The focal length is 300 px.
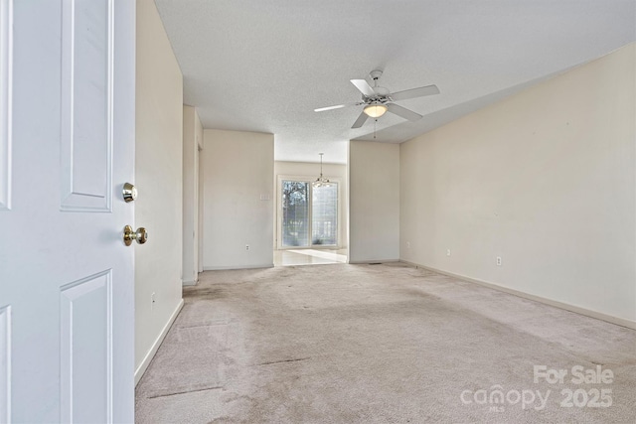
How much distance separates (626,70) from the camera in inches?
107

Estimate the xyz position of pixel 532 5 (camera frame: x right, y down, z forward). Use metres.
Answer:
(1.54, -1.49, 2.16)

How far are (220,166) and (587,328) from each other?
207 inches

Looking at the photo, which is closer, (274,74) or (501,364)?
(501,364)

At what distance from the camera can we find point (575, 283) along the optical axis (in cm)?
310

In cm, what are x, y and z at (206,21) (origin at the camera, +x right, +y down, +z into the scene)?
(-87, -149, 235)

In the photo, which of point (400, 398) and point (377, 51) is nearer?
point (400, 398)

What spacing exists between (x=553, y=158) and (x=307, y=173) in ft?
19.5

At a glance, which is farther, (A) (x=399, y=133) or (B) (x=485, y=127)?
(A) (x=399, y=133)

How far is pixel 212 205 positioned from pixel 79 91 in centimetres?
487

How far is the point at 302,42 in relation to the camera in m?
2.62

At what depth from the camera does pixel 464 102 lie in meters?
4.04

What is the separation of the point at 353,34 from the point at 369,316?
2539mm

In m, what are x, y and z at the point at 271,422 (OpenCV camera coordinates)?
(-0.22, 0.99, 1.42)

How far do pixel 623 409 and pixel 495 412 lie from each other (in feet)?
2.18

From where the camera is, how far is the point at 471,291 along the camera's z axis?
12.8 feet

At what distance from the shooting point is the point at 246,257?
5477mm

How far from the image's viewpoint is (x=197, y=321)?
2.75 meters

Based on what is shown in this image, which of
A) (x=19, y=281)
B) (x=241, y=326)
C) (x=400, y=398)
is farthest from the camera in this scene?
(x=241, y=326)

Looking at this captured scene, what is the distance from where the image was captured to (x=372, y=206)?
6266 millimetres

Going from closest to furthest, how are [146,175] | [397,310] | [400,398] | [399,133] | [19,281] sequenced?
[19,281] < [400,398] < [146,175] < [397,310] < [399,133]

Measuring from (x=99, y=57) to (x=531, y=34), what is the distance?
10.1 feet

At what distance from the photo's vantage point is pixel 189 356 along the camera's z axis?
206 cm
